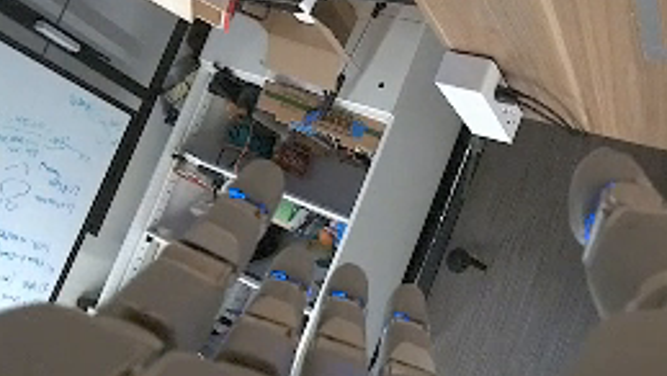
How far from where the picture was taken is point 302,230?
2.27 metres

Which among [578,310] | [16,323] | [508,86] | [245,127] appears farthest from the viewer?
[245,127]

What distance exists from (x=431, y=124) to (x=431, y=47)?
0.25 metres

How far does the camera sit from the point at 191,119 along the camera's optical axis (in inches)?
98.41

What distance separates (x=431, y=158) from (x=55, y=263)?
138.9 cm

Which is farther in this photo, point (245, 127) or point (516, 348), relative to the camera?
point (245, 127)

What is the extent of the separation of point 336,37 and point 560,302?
3.487ft

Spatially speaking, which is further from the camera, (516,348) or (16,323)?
(516,348)

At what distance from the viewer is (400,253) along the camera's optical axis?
2104 mm

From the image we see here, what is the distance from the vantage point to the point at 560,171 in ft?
6.32

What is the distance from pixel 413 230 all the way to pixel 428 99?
45.7 centimetres

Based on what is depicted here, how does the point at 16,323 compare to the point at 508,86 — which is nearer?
the point at 16,323

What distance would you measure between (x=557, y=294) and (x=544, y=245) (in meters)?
0.17

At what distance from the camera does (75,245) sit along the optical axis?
7.535ft

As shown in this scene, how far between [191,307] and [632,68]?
1.973ft

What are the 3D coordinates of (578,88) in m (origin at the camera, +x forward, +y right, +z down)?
(0.675, 0.303, -0.113)

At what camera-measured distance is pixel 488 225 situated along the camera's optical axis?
2044mm

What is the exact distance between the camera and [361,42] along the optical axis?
1.88 metres

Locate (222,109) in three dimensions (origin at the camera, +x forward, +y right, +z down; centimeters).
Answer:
(255.3, -42.5, -28.5)

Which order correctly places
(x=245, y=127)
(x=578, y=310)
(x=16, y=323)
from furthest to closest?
1. (x=245, y=127)
2. (x=578, y=310)
3. (x=16, y=323)

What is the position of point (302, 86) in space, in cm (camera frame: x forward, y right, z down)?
(204.5, -8.2, -30.9)

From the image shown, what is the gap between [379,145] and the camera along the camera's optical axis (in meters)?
1.84

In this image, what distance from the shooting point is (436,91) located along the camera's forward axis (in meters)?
1.99
